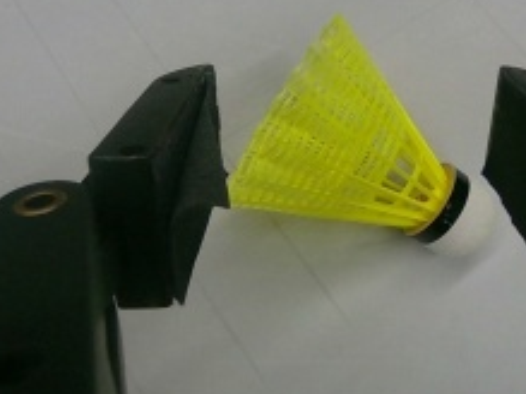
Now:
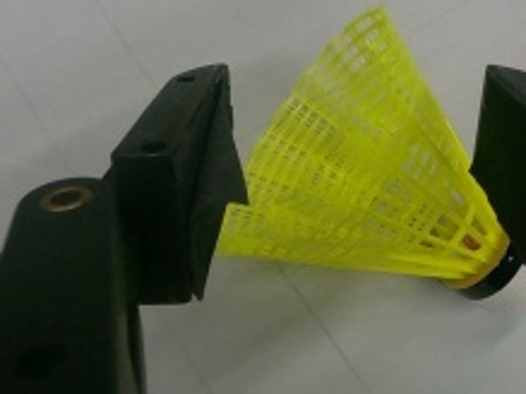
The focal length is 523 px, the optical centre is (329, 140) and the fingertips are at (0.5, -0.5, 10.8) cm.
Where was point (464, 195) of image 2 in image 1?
[409, 156]
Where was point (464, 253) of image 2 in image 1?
[415, 204]
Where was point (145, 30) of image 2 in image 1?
[168, 41]
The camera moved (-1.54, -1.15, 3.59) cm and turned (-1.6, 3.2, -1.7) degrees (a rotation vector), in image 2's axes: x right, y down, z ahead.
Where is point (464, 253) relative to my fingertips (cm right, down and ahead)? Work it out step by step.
Same point in image 1: (415, 204)
Lens distortion: small
With the camera's turn undone = (415, 204) rotated by (1.6, -3.2, 1.7) degrees = (383, 191)
Shift in x = 383 - 464 = -81 px
Pixels from centre = 383 - 329 = 54 px
Depth = (focal length * move right - pixels from centre * move ahead) / shift = (523 * (-1.54) - 54 * 3.59) / (-81) = (-805.42 - 193.86) / (-81) = -999.28 / (-81) = 12.3 cm
Right of the camera = (x - centre x) * depth / focal length = (464 - 329) * 12.3 / 523 = 3.2 cm
Down from the camera = (y - centre y) * depth / focal length = (253 - 140) * 12.3 / 523 = 2.7 cm
From the fingertips = (right, down, depth) - fingertips = (3.2, 2.7, 12.3) - (0.5, -0.5, 10.8) = (2.7, 3.2, 1.5) cm
Would the fingertips close on that exact spot? no
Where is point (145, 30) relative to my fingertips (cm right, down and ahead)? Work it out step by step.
Same point in image 1: (168, 41)
Lens distortion: small, but the parallax is too slight for a reliable depth
Estimated depth ≈ 15.3 cm
Right of the camera = (x - centre x) * depth / focal length = (145 - 329) * 15.3 / 523 = -5.4 cm
Down from the camera = (y - centre y) * depth / focal length = (30 - 140) * 15.3 / 523 = -3.2 cm
From the fingertips = (right, down, depth) - fingertips = (-5.4, -3.2, 15.3) - (0.5, -0.5, 10.8) = (-5.9, -2.7, 4.5) cm
Would the fingertips close on that exact spot? no
